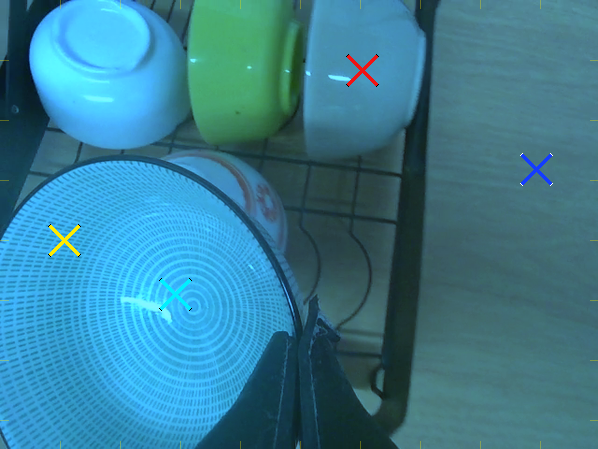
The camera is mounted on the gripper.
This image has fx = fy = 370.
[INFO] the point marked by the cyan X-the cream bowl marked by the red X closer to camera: the point marked by the cyan X
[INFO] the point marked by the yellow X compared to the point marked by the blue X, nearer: the point marked by the yellow X
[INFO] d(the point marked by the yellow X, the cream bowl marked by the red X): 15.7 cm
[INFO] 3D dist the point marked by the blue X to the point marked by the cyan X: 28.5 cm
